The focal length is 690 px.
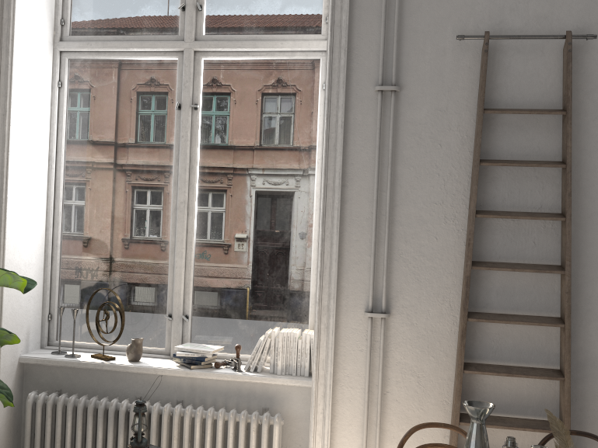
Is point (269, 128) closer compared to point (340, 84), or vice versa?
point (340, 84)

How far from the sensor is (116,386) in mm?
4036

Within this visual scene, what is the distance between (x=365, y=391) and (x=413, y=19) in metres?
1.92

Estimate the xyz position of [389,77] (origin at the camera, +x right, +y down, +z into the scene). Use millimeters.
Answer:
(463, -757, 3587)

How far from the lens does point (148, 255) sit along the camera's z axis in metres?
4.26

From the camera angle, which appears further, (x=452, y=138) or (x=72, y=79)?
(x=72, y=79)

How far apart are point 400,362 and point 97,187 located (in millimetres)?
2164

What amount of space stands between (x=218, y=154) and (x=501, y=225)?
1727 mm

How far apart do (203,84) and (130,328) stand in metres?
1.59

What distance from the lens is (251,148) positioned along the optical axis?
4192 mm

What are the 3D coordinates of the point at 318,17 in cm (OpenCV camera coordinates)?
(11, -124, 415)

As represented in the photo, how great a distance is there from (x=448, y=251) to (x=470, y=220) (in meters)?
0.21

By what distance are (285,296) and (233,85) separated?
4.34ft

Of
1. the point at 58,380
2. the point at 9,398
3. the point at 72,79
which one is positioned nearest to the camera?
the point at 9,398

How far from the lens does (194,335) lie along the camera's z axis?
166 inches

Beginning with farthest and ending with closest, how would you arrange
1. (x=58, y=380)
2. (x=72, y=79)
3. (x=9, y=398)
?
1. (x=72, y=79)
2. (x=58, y=380)
3. (x=9, y=398)

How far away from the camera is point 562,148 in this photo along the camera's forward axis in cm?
345

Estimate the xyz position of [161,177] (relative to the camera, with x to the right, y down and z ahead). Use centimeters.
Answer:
(-86, -29, 426)

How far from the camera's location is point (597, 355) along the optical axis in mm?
3441

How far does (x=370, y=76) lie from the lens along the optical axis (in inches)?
142

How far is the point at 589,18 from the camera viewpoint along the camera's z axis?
3.47 m

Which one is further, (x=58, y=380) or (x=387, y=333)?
(x=58, y=380)

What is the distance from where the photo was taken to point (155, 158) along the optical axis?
427 centimetres
